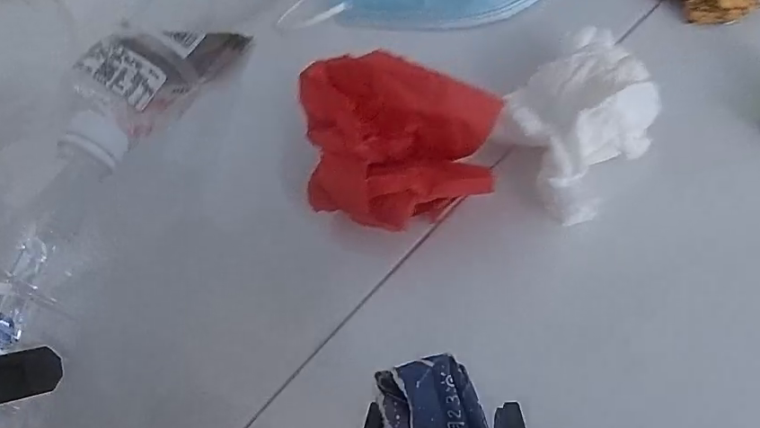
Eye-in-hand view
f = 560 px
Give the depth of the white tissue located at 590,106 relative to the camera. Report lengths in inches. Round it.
7 in
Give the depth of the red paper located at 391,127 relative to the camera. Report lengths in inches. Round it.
8 in
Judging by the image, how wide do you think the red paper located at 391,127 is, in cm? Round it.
6 cm
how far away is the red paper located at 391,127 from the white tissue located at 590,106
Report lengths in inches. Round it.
3 in
